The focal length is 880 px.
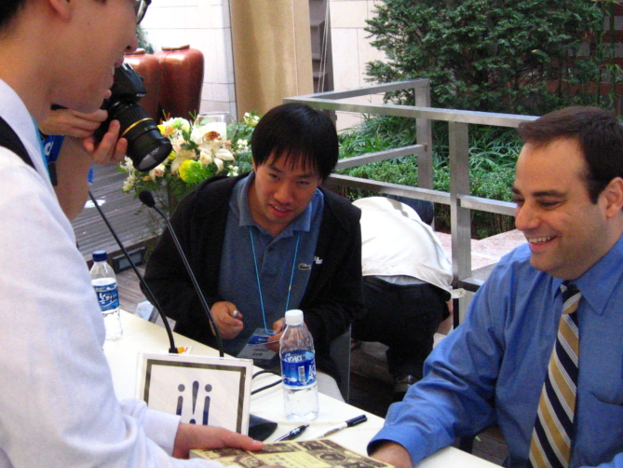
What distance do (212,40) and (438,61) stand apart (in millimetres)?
3464

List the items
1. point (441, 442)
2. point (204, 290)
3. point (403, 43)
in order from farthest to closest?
1. point (403, 43)
2. point (204, 290)
3. point (441, 442)

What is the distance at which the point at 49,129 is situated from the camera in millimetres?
1404

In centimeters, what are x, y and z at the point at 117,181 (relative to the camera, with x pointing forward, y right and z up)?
(452, -100, 27)

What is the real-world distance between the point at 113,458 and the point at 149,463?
0.05 m

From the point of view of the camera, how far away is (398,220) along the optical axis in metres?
3.20

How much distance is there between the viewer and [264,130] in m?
2.13

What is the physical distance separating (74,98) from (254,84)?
4646mm

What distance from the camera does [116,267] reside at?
15.1ft

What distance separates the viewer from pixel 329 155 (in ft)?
7.01

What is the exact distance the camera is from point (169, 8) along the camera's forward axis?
9343 mm

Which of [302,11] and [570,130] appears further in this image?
[302,11]

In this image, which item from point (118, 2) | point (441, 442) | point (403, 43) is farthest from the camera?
point (403, 43)

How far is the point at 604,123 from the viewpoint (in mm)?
1559

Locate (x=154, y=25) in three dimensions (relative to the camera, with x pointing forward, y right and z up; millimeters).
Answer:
(9656, -1744, 2306)

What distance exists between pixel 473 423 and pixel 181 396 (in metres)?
0.56

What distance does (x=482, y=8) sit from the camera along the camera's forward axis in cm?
586

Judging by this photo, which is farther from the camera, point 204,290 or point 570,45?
point 570,45

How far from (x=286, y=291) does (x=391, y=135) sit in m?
4.35

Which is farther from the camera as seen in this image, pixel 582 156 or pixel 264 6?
pixel 264 6

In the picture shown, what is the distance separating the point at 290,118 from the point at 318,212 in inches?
11.4

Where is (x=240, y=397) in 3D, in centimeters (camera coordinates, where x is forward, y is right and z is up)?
(150, -12, -28)

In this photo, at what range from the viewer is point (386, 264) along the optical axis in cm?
301
